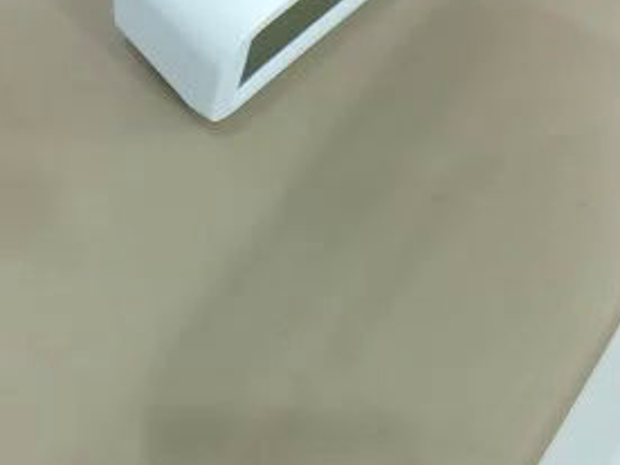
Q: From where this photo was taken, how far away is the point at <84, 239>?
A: 0.260 m
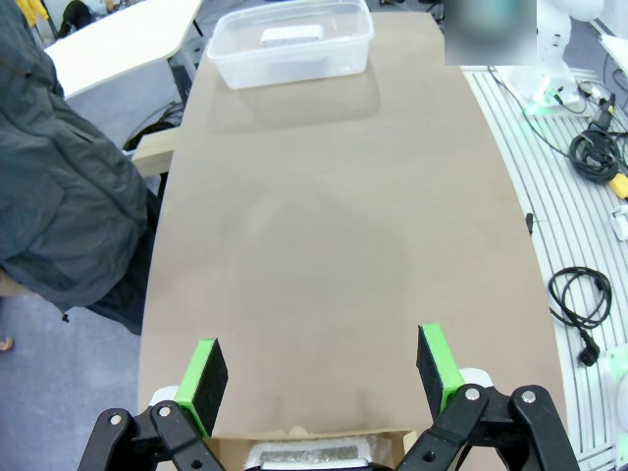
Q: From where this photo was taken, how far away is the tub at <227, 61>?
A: 0.603 m
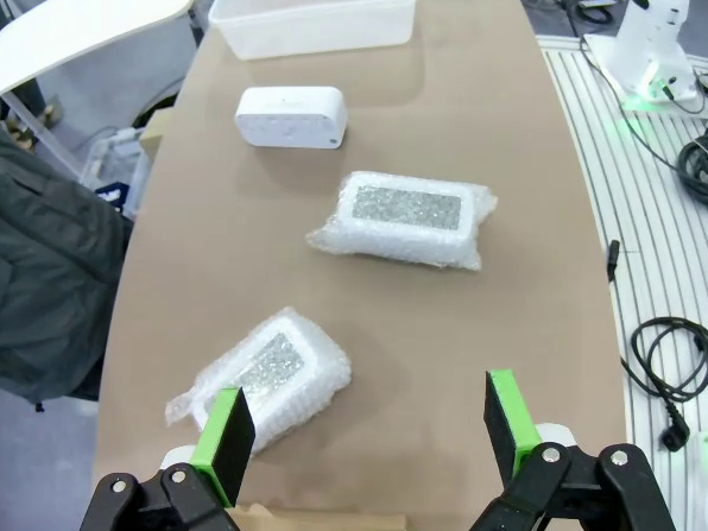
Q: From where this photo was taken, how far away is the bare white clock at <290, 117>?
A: 0.498 m
